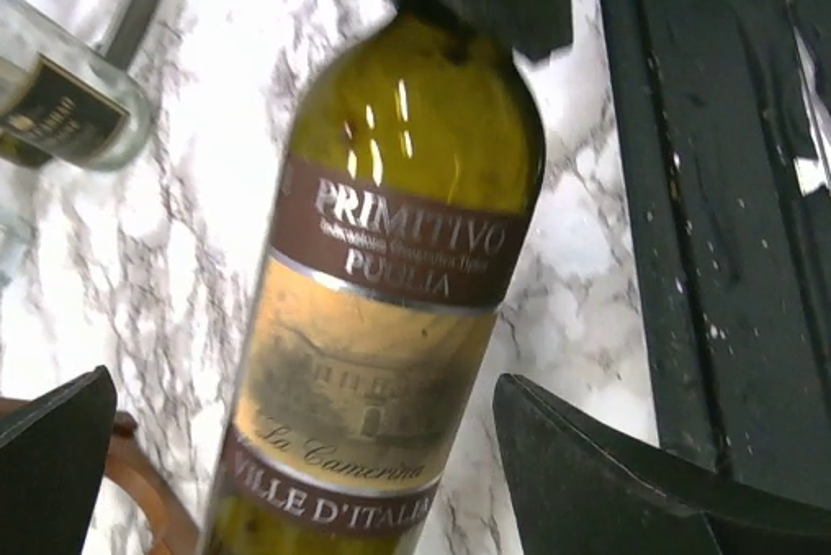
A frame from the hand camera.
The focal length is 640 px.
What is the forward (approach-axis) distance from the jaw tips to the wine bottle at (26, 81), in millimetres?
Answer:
That'd be 294 millimetres.
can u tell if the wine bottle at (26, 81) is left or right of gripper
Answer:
From what I can see, left.
